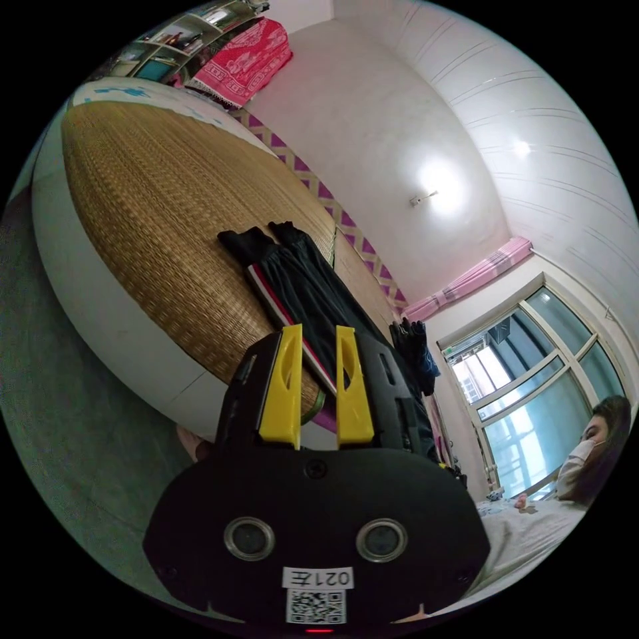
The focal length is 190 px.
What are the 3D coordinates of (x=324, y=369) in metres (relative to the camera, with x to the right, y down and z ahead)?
(0.001, 0.064, 0.261)

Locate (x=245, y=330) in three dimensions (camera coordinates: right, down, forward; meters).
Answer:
(-0.089, 0.007, 0.203)

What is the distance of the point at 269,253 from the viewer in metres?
0.281

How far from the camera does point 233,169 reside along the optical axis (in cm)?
43.7

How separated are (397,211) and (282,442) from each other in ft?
7.571

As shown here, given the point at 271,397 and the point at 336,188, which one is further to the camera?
the point at 336,188

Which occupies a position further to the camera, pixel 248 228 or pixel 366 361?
pixel 248 228

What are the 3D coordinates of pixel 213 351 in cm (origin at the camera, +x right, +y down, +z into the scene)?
(-11.7, 3.0, 17.8)

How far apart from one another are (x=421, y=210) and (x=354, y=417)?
237.7cm

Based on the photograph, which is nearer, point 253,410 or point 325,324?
point 253,410

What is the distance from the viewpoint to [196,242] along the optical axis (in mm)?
196

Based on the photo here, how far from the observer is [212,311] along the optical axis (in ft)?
0.584

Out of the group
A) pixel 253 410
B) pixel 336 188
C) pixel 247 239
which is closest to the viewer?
pixel 253 410

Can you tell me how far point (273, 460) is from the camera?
47 mm

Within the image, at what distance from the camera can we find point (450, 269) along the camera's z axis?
2.041m

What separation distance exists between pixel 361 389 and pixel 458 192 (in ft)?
8.464

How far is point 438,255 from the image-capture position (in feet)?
6.506

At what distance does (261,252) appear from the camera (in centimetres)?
26.7

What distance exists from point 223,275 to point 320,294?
0.207m

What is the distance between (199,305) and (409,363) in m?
0.933

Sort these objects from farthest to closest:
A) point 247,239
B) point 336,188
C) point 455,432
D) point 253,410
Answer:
point 336,188, point 455,432, point 247,239, point 253,410

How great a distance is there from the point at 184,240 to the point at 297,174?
2.030m

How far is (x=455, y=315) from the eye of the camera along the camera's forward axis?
188.9 cm
